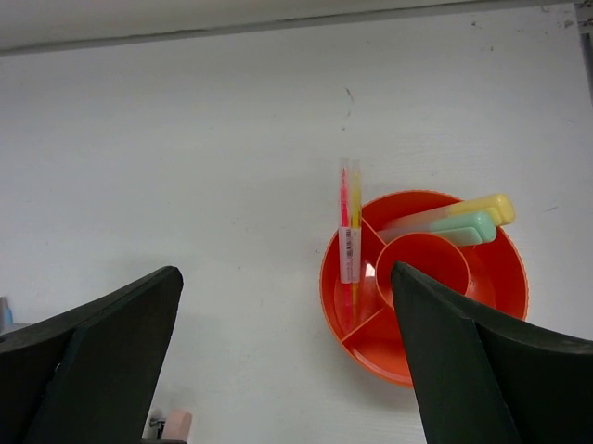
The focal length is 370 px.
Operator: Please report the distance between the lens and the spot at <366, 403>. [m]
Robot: approximately 0.335 m
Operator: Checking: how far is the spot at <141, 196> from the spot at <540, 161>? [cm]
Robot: approximately 46.2 cm
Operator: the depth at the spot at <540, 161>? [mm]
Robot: approximately 377 mm
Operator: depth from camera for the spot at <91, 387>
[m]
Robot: approximately 0.086 m
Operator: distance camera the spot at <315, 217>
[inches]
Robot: approximately 16.1 in
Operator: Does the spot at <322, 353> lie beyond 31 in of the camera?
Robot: nope
